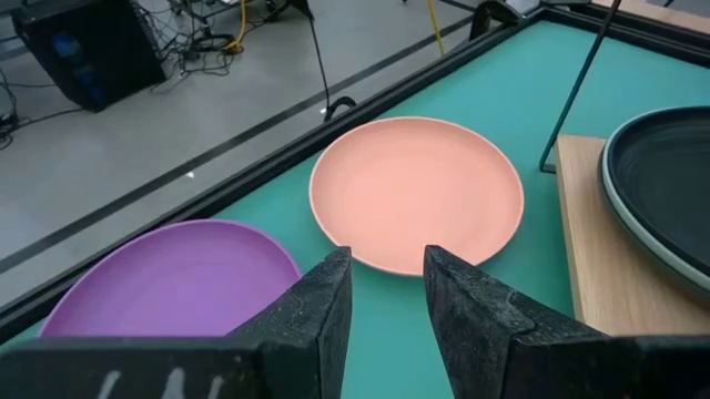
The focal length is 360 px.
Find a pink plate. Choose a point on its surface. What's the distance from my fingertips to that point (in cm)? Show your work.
Where the fingertips would meet: pixel (391, 265), depth: about 11.0 cm
Pink plate: pixel (415, 187), depth: about 35.8 cm
Ahead = object depth - fingertip depth = 35.8 - 11.0 = 24.8 cm
Right of the fingertips: about 4.7 cm
Down from the fingertips: about -3.4 cm
Distance = sqrt(ahead^2 + right^2 + down^2) = sqrt(24.8^2 + 4.7^2 + (-3.4)^2) = 25.5 cm
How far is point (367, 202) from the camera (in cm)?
34.8
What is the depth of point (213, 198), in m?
0.342
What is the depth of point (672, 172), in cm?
26.2
